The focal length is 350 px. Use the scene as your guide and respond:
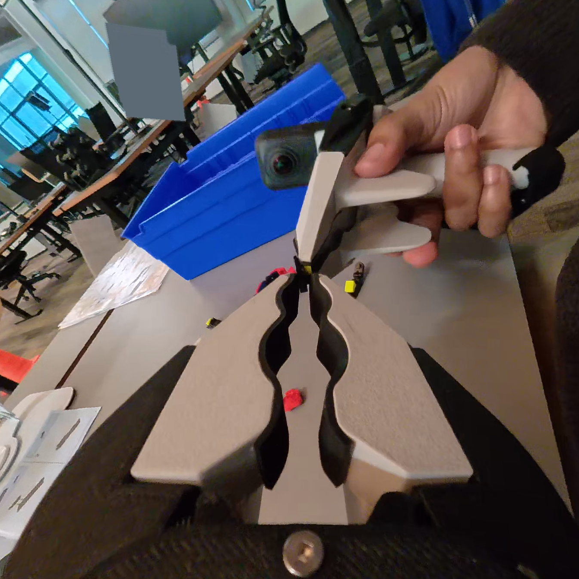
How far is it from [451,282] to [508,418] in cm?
10.8

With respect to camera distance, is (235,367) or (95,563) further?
(235,367)

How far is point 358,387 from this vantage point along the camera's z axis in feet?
0.26

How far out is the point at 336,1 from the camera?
136.0cm

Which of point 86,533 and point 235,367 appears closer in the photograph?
point 86,533

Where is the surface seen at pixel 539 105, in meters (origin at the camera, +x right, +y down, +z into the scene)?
(0.154, -0.110, 0.213)

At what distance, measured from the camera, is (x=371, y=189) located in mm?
166

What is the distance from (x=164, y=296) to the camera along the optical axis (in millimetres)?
529

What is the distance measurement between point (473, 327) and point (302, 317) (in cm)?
14.8

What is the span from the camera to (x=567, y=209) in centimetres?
108.1

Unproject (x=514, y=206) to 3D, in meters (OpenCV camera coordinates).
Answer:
(0.135, -0.048, 0.203)

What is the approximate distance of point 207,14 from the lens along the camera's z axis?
211.18 inches

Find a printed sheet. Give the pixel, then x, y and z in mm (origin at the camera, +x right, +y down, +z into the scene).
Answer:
(120, 287), at (-307, 3, 663)

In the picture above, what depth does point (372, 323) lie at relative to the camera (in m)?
0.10

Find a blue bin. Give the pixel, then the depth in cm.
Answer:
(227, 211), 42.2 cm

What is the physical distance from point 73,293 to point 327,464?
4216mm

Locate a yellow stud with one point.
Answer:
(350, 285)

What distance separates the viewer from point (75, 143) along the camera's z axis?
2.35 metres

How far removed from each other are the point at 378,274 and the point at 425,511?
25.6 centimetres
